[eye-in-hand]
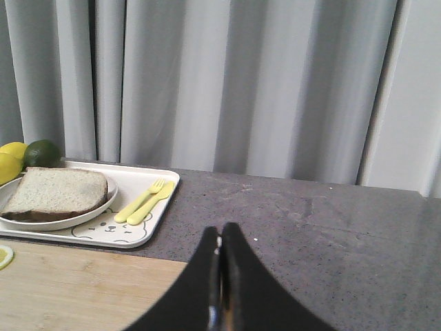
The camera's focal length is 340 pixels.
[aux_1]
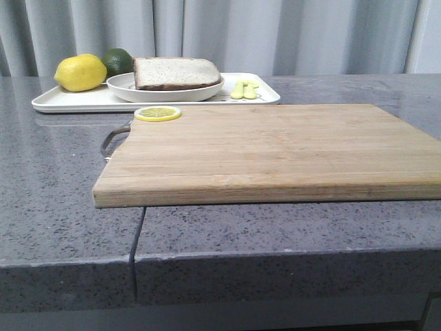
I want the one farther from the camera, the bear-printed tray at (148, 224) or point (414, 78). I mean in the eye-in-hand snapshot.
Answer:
point (414, 78)
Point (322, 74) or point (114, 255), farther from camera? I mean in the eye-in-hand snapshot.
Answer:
point (322, 74)
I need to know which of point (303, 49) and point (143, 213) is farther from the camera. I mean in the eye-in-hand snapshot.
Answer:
point (303, 49)
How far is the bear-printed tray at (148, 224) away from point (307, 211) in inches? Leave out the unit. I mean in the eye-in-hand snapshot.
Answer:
11.5
